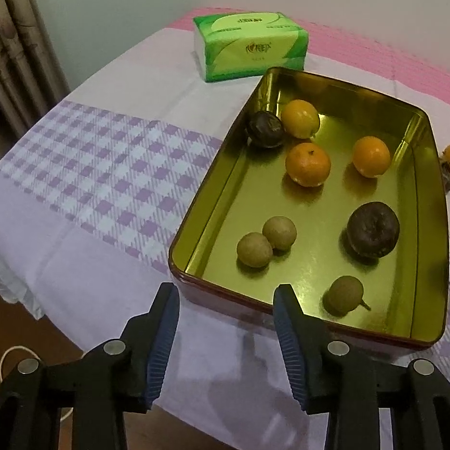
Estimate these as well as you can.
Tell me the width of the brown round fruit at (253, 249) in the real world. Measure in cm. 2.4
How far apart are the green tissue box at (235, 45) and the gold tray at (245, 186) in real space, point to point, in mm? 182
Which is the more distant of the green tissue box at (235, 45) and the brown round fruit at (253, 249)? green tissue box
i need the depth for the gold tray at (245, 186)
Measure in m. 0.249
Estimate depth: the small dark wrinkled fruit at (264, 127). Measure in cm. 25.4
